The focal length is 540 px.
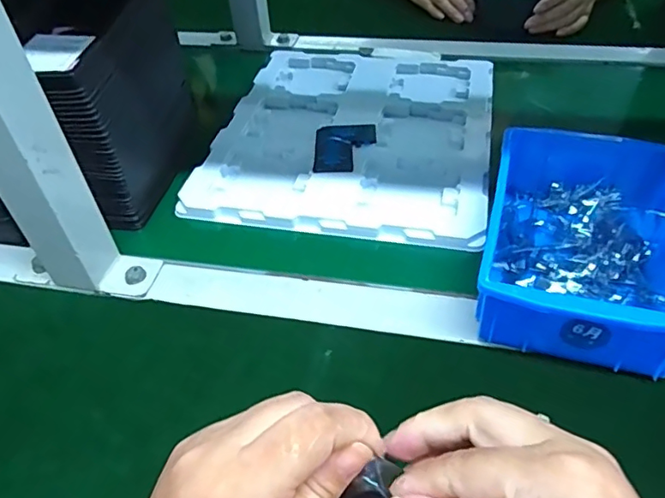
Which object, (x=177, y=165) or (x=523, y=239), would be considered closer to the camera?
(x=523, y=239)

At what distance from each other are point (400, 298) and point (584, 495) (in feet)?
0.839

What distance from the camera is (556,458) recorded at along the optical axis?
0.590 feet

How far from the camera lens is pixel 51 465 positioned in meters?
0.333

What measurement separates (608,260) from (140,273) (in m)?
0.367

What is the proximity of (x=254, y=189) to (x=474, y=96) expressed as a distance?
0.276 meters

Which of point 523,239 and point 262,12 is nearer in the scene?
point 523,239

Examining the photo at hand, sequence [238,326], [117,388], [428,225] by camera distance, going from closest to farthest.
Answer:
1. [117,388]
2. [238,326]
3. [428,225]

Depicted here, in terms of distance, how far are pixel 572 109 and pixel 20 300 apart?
667mm

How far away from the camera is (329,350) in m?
0.385

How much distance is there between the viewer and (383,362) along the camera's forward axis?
378 millimetres

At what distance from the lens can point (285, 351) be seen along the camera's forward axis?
0.384 metres

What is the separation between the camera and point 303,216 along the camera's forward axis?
0.479 metres

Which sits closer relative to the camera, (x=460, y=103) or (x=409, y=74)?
(x=460, y=103)

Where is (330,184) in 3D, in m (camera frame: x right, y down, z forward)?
(-0.002, -0.060, 0.503)

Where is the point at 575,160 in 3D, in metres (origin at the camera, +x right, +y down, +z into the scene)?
(0.207, -0.076, 0.463)

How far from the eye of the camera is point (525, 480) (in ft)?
0.587

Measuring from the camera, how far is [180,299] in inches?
16.80

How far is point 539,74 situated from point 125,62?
521 mm

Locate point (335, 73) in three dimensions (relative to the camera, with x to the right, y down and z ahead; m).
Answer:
(0.004, -0.222, 0.685)

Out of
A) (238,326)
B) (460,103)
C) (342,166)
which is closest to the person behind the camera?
(238,326)

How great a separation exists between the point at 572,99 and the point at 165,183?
0.526 meters

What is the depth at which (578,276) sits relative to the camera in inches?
15.73
